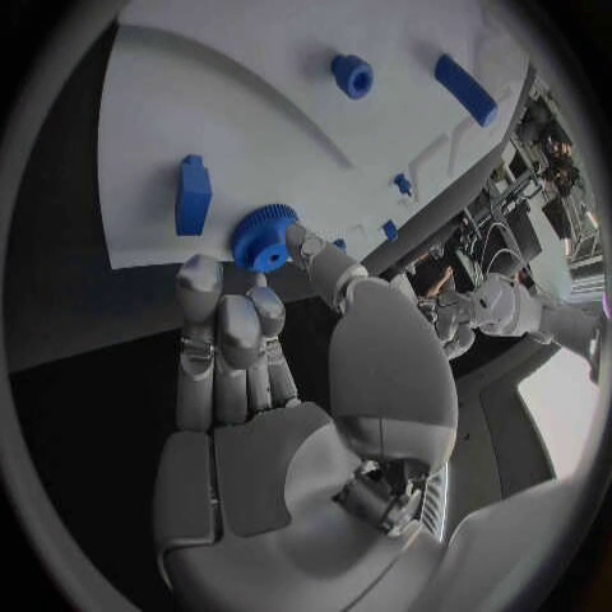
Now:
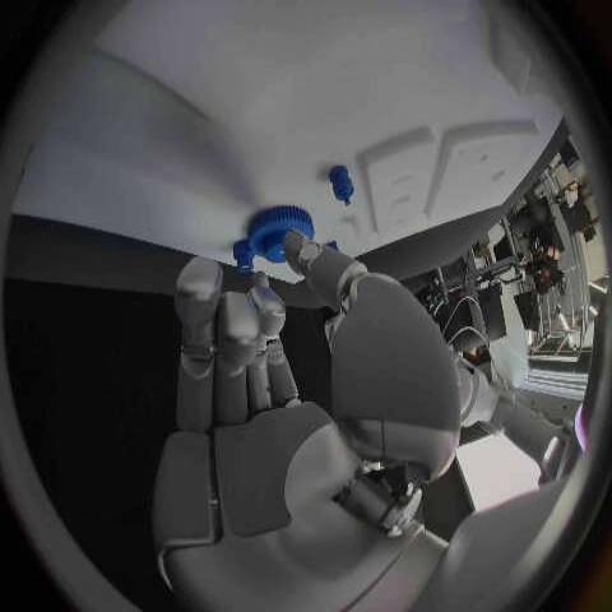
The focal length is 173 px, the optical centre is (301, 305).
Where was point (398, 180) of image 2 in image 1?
[431, 167]
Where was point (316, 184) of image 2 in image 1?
[387, 187]
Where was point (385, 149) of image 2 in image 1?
[424, 155]
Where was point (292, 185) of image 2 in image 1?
[374, 192]
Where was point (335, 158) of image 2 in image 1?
[398, 169]
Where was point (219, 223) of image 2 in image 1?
[327, 230]
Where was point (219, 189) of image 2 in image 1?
[335, 206]
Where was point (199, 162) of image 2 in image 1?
[330, 192]
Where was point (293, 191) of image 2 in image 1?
[374, 196]
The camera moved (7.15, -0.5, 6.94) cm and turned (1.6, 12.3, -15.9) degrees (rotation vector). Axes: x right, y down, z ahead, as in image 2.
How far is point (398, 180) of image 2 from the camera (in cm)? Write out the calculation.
In image 1: (431, 167)
Lens distortion: too large to triangulate
Depth ~ 10.6 cm
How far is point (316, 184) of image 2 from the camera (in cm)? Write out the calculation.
In image 1: (387, 187)
Lens distortion: too large to triangulate
Depth ~ 11.2 cm
